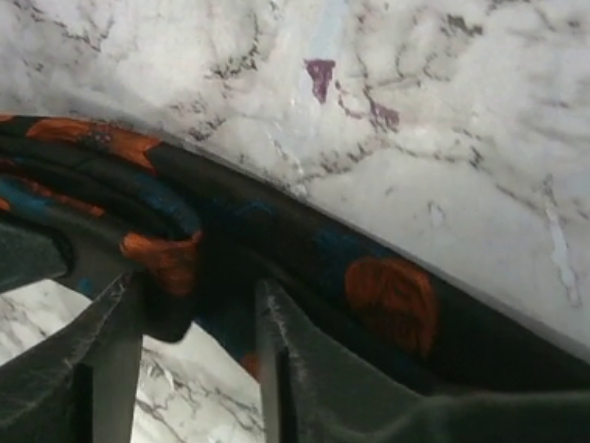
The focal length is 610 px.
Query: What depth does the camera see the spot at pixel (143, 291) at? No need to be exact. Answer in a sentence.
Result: In camera coordinates, the spot at pixel (143, 291) has a depth of 14 centimetres.
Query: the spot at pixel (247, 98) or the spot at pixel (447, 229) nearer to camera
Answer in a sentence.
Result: Depth-wise, of the spot at pixel (247, 98) and the spot at pixel (447, 229), the nearer is the spot at pixel (447, 229).
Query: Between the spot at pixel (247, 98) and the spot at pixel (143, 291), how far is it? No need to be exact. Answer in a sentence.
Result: The distance of the spot at pixel (143, 291) from the spot at pixel (247, 98) is about 5 centimetres.
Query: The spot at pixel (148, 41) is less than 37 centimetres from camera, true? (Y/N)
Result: Y
